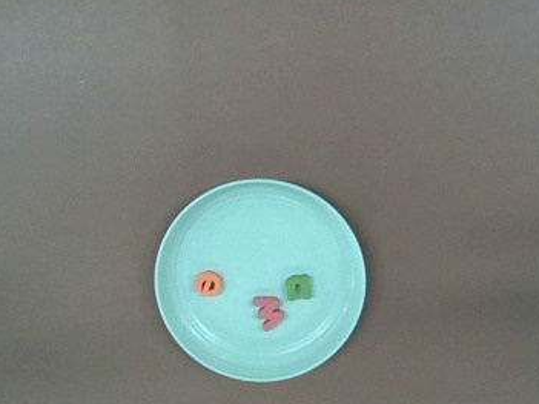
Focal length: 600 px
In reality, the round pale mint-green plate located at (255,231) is 19.7 centimeters wide.
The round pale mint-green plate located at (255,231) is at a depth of 56.9 centimeters.
